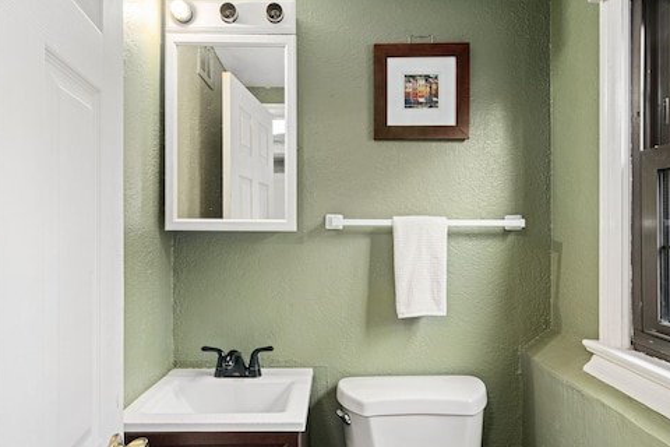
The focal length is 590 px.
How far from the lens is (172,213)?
1.95 m

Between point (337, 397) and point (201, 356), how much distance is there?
510 millimetres

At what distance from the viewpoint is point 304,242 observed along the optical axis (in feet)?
6.95

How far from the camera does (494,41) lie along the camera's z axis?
6.97ft

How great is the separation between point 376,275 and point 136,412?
93cm

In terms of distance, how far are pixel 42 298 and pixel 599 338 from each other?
1517 millimetres

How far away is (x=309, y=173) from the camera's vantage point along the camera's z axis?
2123 millimetres

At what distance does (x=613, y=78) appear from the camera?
1628 mm

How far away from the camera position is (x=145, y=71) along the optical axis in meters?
1.84

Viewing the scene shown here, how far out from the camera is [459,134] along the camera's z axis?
210 centimetres

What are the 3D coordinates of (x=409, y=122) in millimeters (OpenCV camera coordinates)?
(266, -360, 2107)

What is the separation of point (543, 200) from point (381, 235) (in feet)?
1.97

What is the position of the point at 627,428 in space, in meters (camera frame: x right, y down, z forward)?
(0.69, 0.48, 1.37)

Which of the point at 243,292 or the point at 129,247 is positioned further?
the point at 243,292

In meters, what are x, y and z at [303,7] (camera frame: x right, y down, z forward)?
(-0.11, -0.77, 2.13)

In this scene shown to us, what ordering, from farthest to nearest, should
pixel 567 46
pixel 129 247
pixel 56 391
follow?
pixel 567 46, pixel 129 247, pixel 56 391

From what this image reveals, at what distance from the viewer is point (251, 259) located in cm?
211

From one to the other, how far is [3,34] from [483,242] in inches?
69.7

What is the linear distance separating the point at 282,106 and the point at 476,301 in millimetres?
973

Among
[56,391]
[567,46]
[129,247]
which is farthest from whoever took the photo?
[567,46]

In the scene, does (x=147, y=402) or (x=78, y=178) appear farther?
(x=147, y=402)

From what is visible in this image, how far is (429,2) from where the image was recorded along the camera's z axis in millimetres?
2128

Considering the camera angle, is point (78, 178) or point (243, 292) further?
point (243, 292)
